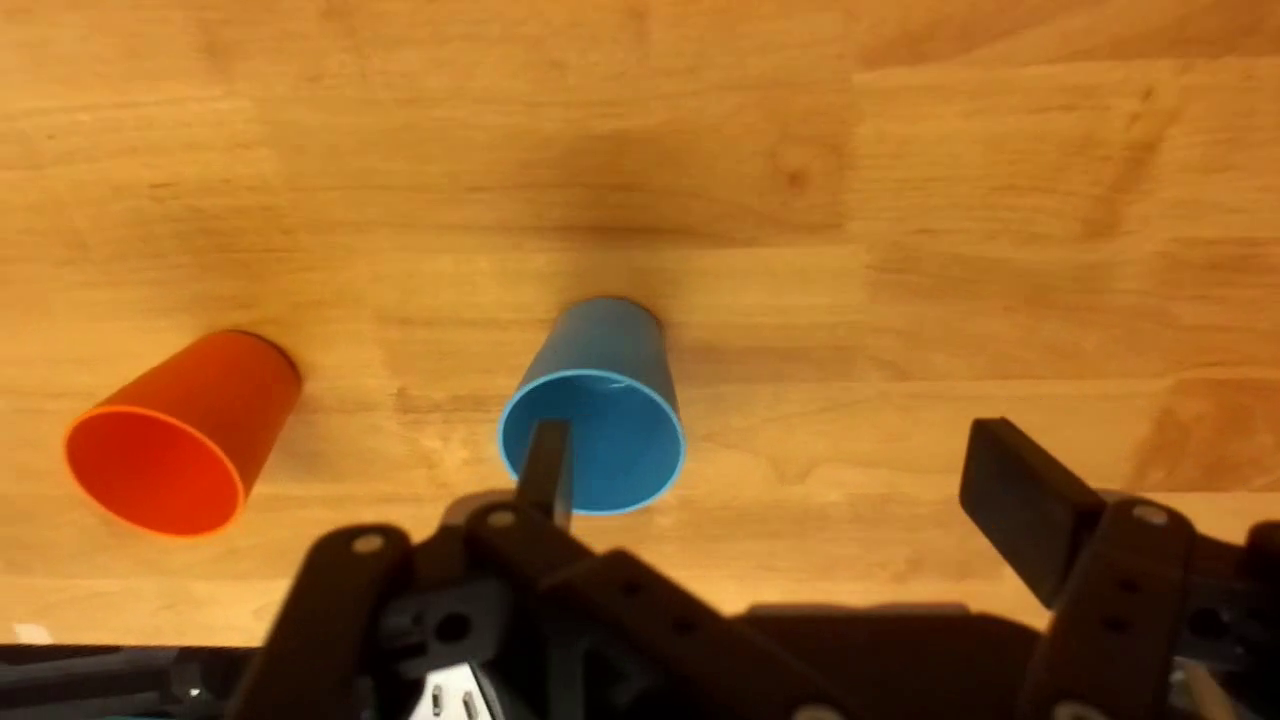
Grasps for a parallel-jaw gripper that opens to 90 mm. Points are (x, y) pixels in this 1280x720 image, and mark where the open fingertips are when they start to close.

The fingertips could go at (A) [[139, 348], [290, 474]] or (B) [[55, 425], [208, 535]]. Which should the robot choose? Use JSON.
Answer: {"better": "A", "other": "slips"}

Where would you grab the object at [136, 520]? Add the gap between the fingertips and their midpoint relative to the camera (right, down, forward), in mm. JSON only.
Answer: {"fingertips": [[98, 378], [273, 489]], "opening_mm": 90, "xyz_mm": [-215, 35, 349]}

